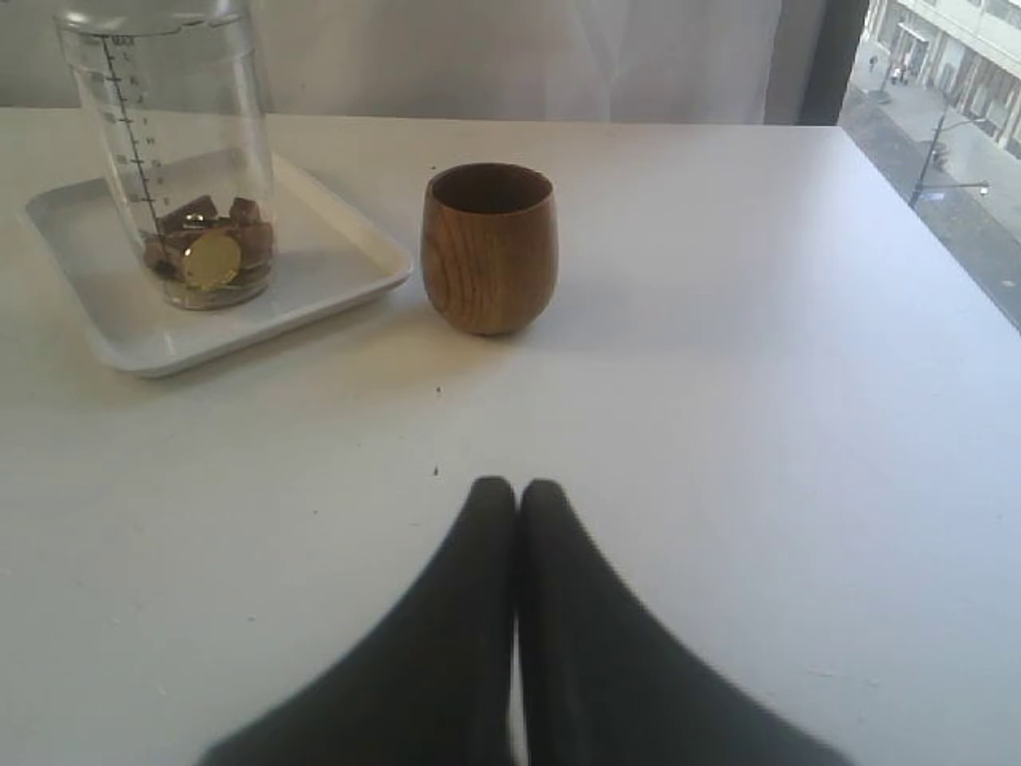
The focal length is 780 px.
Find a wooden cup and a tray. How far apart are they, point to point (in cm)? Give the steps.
Wooden cup: at (490, 246), depth ≈ 42.4 cm
Tray: at (321, 280), depth ≈ 51.8 cm
Gap in the image plane ≈ 11.4 cm
Depth gap = 51.8 - 42.4 = 9.4 cm
Distance = sqrt(gap in the image plane^2 + depth gap^2) = sqrt(11.4^2 + 9.4^2) = 14.8 cm
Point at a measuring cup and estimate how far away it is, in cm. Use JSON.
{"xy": [177, 160], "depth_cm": 43.5}
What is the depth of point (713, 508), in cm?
35.9
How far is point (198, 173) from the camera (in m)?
0.444
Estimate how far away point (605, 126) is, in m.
0.765
